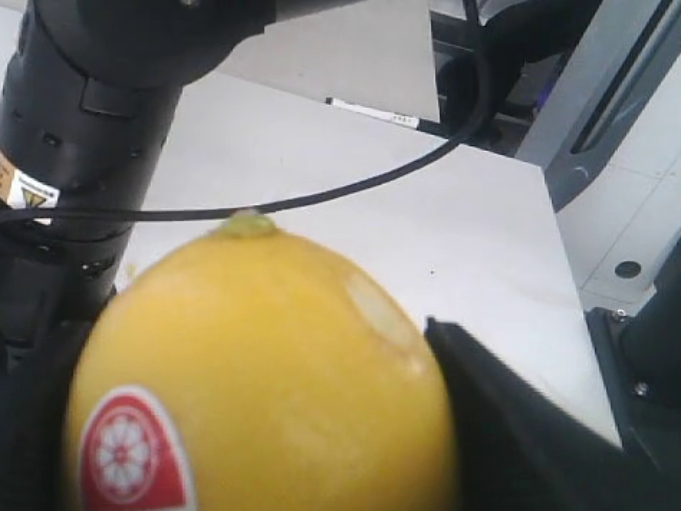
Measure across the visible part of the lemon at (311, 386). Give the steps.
Real size ~ 4.9 cm
Opposite edges: (71, 386), (444, 386)
Apparent size = 444 - 71 = 373 px
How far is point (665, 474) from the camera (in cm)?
44.7
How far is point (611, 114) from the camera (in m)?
1.156
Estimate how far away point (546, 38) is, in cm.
188.6
